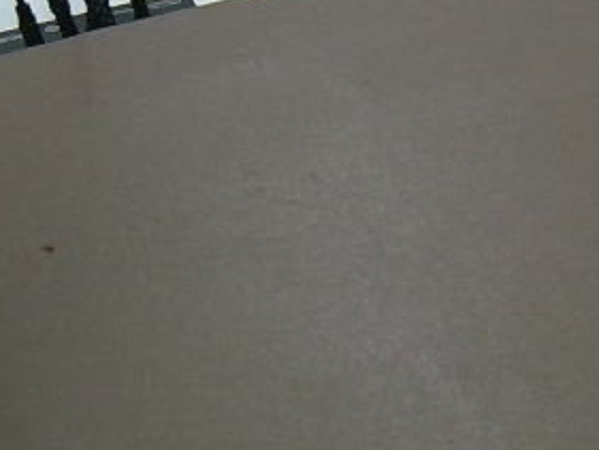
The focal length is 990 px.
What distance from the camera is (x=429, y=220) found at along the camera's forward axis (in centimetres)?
27.8

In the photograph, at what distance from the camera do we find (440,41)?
12.61 inches

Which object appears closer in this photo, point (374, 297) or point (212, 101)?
point (374, 297)

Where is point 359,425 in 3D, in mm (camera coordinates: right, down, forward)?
(15, 50, 241)

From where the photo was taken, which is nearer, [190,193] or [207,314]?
[207,314]

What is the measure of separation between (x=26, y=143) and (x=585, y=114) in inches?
6.59

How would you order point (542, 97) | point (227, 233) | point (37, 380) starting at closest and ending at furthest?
point (37, 380) → point (227, 233) → point (542, 97)

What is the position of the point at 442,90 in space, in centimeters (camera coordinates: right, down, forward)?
(4.4, -4.2, 30.8)

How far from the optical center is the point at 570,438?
236 mm

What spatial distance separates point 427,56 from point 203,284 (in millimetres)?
107

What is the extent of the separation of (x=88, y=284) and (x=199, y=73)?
0.082 meters

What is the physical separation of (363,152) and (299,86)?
33mm

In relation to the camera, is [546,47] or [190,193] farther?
[546,47]

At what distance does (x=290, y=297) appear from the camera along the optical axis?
0.871 feet

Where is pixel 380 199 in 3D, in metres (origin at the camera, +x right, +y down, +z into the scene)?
(0.023, -0.007, 0.284)

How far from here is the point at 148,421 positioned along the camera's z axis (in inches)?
9.66

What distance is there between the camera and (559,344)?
9.92 inches

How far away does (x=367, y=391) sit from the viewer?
0.247m

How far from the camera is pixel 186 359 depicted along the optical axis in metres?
0.255

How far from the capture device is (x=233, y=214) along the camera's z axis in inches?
11.14

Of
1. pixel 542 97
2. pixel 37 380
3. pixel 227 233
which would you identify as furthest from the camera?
pixel 542 97
